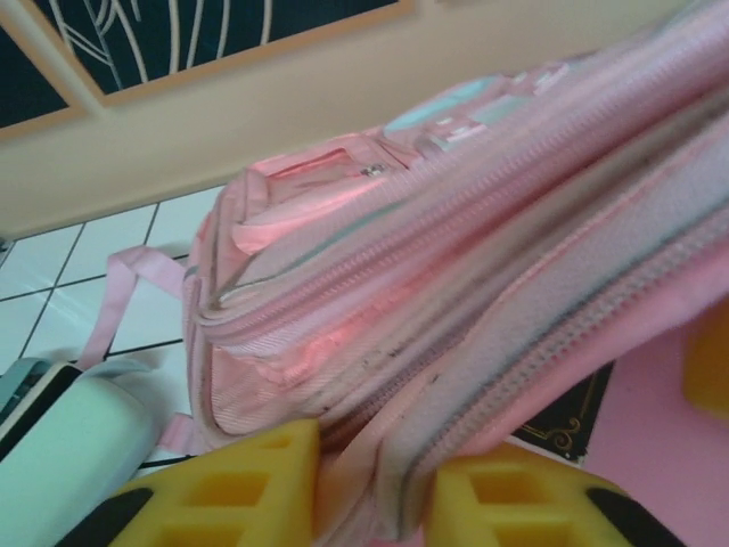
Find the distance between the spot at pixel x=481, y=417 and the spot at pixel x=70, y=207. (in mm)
619mm
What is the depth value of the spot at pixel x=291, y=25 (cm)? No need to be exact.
41cm
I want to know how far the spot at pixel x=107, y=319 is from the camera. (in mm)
412mm
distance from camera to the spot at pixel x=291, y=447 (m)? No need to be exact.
0.08m
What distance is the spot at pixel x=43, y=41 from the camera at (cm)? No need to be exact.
41cm
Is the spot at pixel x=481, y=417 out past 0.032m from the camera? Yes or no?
yes
